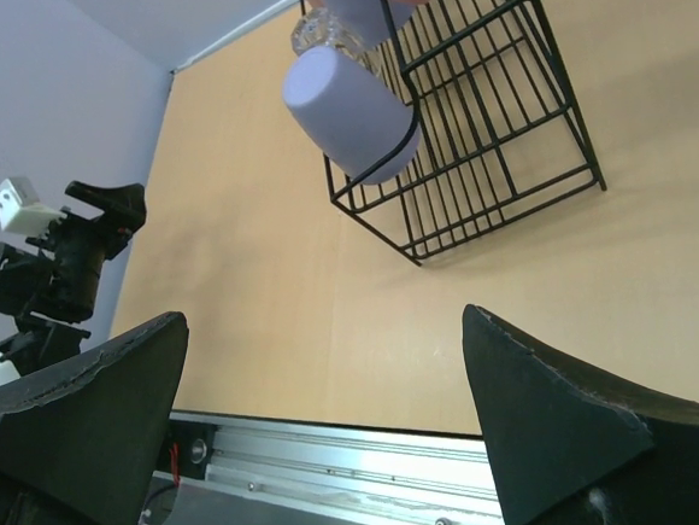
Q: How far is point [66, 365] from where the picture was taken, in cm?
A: Around 9.8 centimetres.
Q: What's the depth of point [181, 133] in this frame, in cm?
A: Point [181, 133] sits about 92.0 centimetres away.
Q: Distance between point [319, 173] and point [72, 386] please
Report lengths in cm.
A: Looks like 59.5 centimetres.
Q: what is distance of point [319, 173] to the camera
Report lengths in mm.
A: The camera is 662 millimetres from point [319, 173].
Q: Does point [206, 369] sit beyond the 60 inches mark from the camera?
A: no
